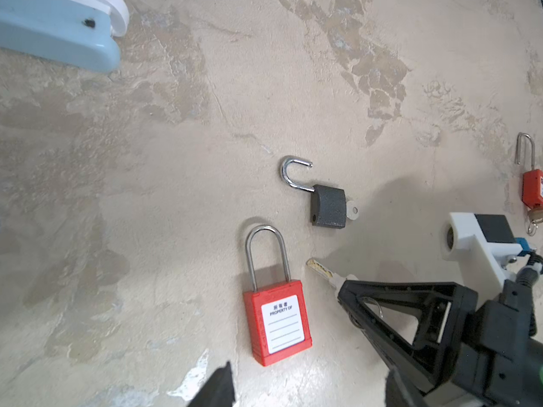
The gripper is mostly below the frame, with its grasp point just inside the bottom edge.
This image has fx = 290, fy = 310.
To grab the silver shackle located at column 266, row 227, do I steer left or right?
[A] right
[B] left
B
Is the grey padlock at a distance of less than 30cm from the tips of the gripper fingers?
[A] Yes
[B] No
A
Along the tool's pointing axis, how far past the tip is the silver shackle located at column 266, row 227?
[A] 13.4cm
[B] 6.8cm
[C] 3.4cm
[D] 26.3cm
A
